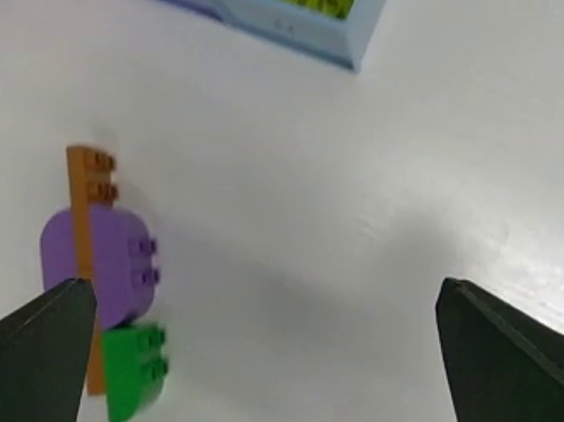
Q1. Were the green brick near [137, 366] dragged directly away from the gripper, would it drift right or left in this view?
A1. left

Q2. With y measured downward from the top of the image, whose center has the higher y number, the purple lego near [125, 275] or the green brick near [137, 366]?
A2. the green brick

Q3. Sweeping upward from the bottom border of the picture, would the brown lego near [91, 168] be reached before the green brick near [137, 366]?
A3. no

